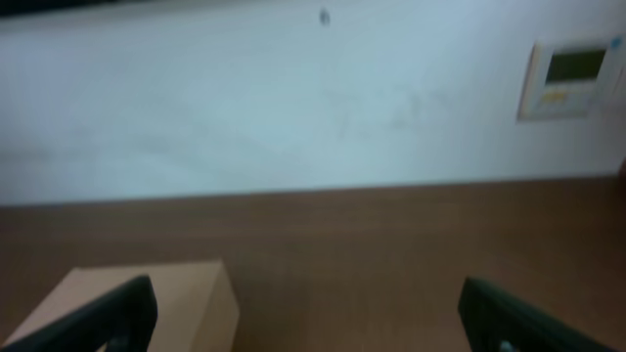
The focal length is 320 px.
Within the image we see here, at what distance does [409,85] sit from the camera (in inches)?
22.19

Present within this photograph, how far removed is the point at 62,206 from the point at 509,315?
35.89 inches

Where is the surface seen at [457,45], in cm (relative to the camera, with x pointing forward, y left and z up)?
(52.3, -24.4, 21.5)

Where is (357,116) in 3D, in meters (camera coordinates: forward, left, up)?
(0.601, -0.089, 0.110)

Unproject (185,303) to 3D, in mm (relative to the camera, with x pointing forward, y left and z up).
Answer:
(329, 130, -134)

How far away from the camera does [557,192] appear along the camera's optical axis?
1.944 ft

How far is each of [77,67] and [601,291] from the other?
90.4 centimetres

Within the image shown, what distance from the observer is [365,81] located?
565 mm

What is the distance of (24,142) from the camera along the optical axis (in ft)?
2.249

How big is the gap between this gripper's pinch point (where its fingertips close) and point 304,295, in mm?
378

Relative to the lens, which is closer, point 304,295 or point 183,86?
point 304,295

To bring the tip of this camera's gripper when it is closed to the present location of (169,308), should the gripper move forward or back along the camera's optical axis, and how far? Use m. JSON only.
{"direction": "forward", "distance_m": 0.231}

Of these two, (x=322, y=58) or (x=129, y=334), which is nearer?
(x=129, y=334)

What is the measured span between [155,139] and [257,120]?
226 mm

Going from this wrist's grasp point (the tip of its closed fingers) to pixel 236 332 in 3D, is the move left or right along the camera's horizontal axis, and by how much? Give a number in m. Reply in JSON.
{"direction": "left", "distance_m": 0.095}

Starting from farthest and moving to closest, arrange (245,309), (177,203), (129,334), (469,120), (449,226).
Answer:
(177,203) → (469,120) → (449,226) → (245,309) → (129,334)

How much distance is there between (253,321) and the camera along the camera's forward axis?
42.0cm

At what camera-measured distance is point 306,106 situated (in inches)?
23.53

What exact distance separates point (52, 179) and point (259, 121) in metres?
0.529

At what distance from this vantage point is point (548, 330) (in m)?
0.063

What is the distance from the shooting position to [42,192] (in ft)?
2.478

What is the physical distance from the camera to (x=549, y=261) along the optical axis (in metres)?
0.453

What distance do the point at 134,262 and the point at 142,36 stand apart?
0.395 metres

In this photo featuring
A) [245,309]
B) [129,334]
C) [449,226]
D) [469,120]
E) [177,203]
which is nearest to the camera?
[129,334]

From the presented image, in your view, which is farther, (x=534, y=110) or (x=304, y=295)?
(x=534, y=110)

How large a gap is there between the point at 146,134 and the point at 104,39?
0.186 meters

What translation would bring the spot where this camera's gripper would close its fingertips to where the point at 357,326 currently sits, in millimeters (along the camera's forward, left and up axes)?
(304, -60, -156)
